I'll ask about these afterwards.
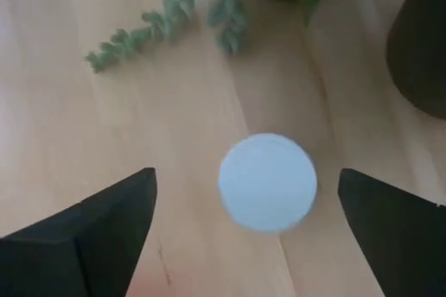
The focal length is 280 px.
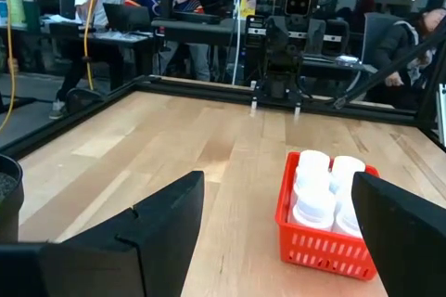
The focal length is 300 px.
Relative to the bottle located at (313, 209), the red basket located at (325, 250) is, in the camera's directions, 11 millimeters right, 39 millimeters down and 7 millimeters back.
